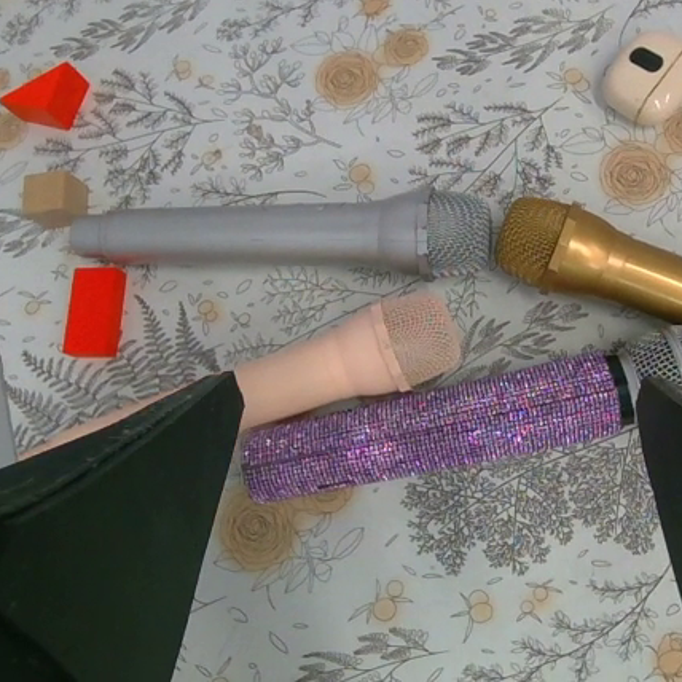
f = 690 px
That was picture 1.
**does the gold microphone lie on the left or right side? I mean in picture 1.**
right

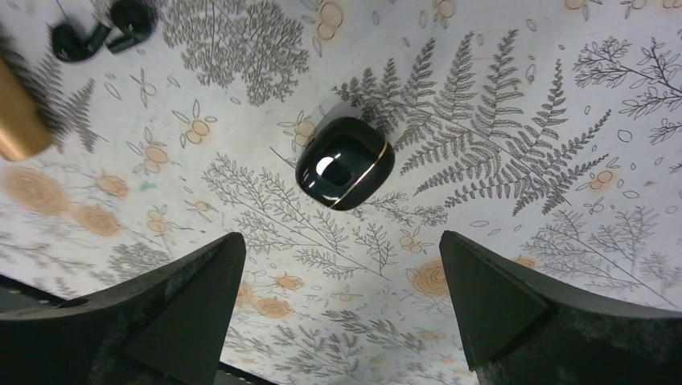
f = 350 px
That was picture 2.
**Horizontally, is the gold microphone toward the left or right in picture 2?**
left

